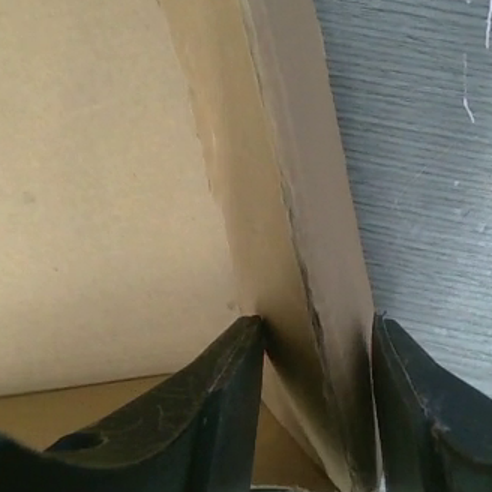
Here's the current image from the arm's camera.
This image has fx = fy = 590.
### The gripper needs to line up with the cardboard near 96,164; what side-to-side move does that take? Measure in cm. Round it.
left: 7

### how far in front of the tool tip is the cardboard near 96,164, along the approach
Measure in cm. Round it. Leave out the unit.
5

